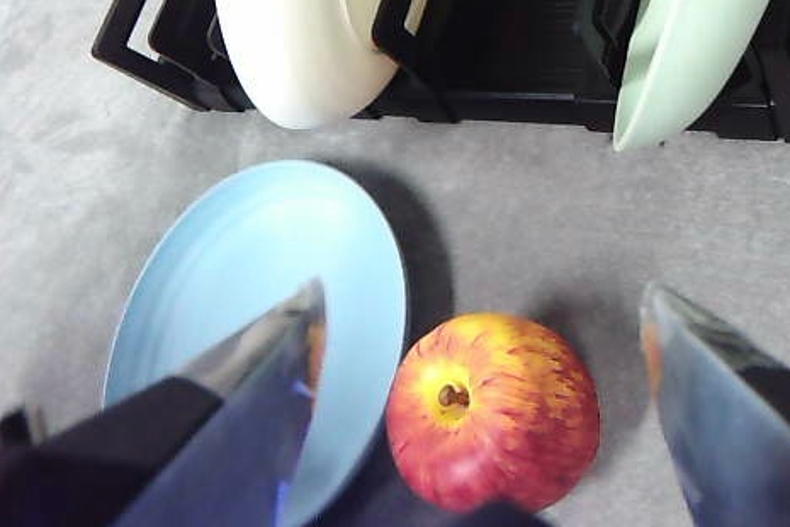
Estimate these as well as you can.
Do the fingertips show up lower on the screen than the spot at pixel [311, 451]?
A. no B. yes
A.
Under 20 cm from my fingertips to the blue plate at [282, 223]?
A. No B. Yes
A.
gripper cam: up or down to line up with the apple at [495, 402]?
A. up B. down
B.
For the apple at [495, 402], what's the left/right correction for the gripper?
Right 0.3 cm.
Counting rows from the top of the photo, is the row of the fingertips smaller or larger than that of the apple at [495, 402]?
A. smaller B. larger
A.
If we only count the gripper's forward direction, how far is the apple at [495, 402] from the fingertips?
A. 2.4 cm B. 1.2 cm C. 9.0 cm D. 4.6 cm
C.
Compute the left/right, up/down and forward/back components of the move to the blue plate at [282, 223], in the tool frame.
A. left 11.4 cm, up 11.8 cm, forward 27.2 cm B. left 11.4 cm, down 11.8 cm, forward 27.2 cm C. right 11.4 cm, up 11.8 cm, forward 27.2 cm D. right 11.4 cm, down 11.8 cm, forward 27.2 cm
B.
